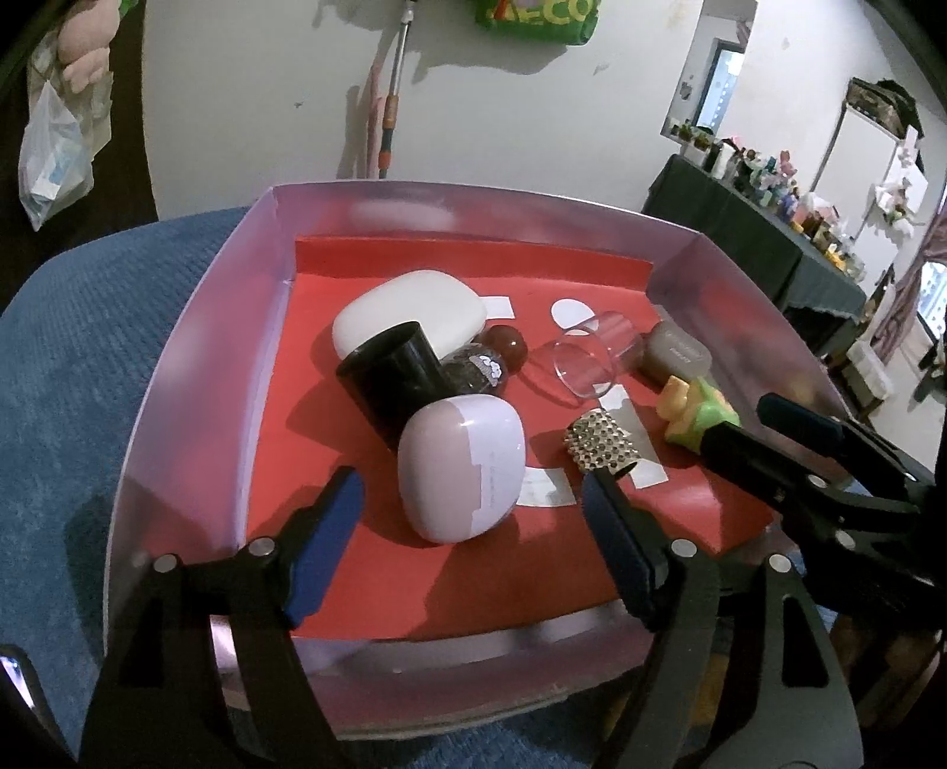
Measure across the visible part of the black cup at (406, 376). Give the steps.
True size ≈ 3.3 cm
Opposite edges: (361, 410), (435, 356)
Apparent size = √((435 - 361)² + (410 - 356)²) = 92 px
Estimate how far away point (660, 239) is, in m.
0.239
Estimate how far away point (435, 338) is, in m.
0.165
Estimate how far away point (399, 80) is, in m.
0.753
